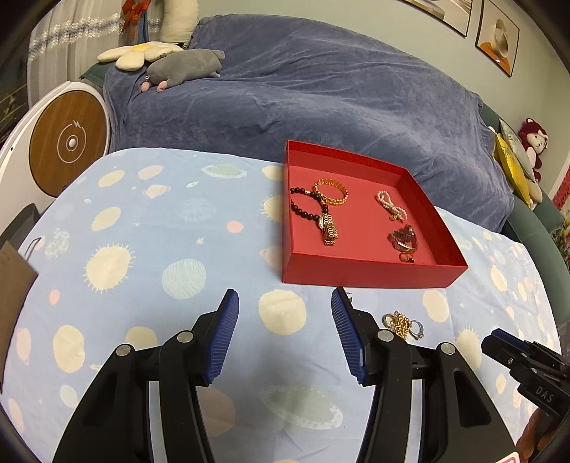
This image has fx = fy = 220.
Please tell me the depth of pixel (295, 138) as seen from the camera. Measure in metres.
0.753 metres
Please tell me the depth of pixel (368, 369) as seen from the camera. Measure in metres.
0.066 metres
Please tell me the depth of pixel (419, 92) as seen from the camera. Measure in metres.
0.907 metres
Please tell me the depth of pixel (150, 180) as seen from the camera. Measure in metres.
0.292 metres
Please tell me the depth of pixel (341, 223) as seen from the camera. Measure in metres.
0.298 metres
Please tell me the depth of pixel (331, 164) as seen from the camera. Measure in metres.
0.374 metres
